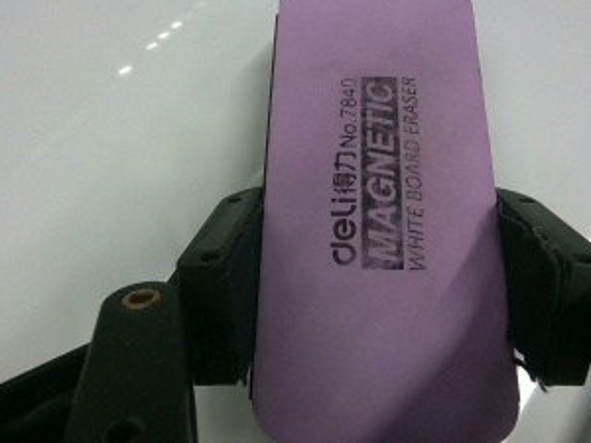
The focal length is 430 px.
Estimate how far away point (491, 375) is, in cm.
7.7
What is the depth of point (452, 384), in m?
0.076
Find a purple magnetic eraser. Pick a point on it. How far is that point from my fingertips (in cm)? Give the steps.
Where the fingertips would meet: pixel (371, 235), depth ~ 11.4 cm
Purple magnetic eraser: pixel (385, 369), depth ~ 7.6 cm
Ahead = object depth - fingertip depth = 7.6 - 11.4 = -3.8 cm
Right of the fingertips ~ -0.1 cm
Down from the fingertips ~ 2.2 cm
Total distance = sqrt(ahead**2 + right**2 + down**2) = sqrt((-3.8)**2 + (-0.1)**2 + 2.2**2) = 4.4 cm
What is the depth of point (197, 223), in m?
0.123
